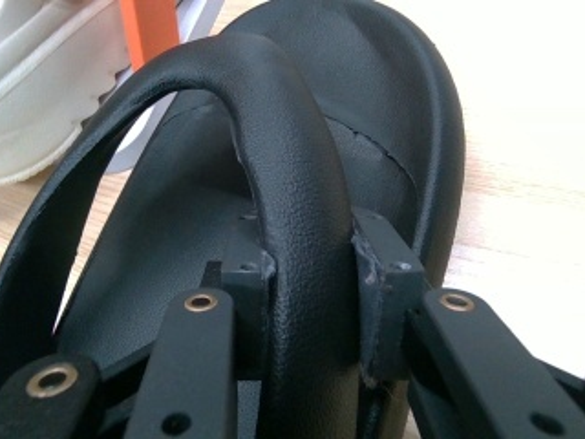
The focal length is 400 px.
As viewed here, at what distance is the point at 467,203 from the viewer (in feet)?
0.468

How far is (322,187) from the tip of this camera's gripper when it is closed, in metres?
0.033

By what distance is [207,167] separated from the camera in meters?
0.161

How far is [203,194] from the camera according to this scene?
154 millimetres

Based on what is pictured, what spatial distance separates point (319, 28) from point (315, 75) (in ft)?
0.083

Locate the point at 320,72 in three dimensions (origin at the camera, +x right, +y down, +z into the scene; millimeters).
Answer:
(12, -62, 168)

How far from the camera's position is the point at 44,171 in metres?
0.199

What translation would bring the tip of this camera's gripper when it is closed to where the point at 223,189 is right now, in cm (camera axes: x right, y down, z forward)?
(-3.0, -1.8, 3.8)

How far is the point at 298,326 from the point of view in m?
0.075

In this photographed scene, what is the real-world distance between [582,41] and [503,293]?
110 mm

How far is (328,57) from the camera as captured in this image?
0.169 meters

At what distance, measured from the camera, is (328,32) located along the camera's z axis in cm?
17.4

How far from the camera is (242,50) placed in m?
0.095

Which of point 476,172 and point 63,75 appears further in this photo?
point 63,75

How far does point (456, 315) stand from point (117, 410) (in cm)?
5.8

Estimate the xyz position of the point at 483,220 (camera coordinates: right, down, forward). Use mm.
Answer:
(65, 0, 139)

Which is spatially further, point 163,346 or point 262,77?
point 262,77

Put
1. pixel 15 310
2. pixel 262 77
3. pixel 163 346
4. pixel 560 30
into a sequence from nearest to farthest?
1. pixel 163 346
2. pixel 262 77
3. pixel 15 310
4. pixel 560 30

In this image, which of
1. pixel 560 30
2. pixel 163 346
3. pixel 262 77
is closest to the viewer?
pixel 163 346

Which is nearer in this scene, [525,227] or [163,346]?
[163,346]

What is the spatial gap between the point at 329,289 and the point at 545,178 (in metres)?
0.104

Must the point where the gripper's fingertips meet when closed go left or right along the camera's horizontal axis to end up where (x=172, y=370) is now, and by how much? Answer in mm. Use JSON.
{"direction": "left", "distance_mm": 20}

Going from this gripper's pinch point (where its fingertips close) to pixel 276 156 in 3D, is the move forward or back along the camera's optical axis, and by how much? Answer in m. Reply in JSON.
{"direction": "back", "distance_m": 0.030}

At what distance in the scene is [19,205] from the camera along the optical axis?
0.636 feet

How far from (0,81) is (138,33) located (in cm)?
5.7

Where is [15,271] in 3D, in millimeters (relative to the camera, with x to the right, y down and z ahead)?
(-89, 17, 123)

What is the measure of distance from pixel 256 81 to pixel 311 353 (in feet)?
0.196
